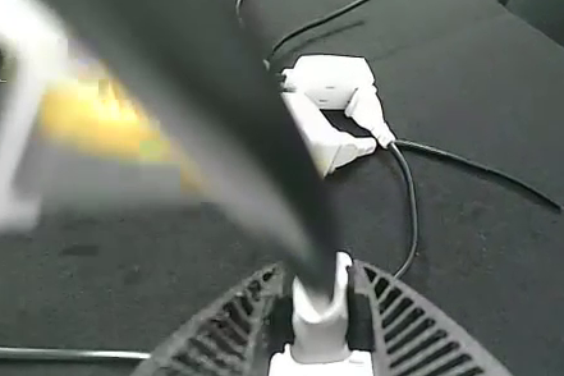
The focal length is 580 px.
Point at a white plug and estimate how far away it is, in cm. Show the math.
Position in the image: (319, 315)
Endpoints: (294, 307), (347, 308)
Apparent size = sqrt((347 - 294)**2 + (308 - 307)**2) = 53 px
Physical size ~ 1.1 cm
Distance from the camera = focal length * physical size / apparent size = 580 * 1.1 / 53 = 12.0 cm
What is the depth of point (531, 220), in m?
0.342
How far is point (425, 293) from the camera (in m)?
0.295
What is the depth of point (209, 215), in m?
0.298
